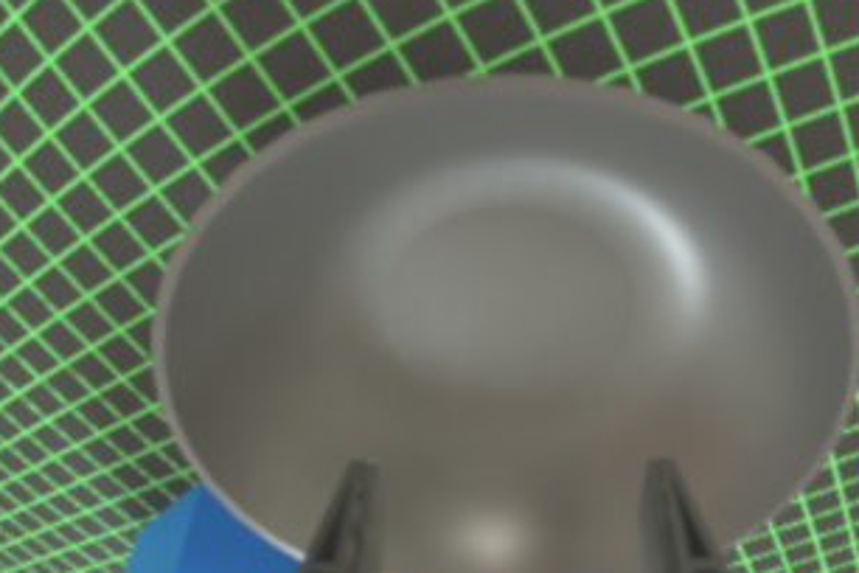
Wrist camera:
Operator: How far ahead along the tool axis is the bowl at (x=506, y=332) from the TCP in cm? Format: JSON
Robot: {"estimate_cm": 6.8}
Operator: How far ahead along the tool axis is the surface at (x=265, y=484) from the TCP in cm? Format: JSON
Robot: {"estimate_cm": 3.9}
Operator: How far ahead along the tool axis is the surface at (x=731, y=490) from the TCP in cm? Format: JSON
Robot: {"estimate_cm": 4.1}
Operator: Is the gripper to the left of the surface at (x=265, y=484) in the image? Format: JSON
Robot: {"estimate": false}
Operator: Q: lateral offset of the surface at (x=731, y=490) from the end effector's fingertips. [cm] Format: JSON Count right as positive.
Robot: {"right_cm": 6.1}
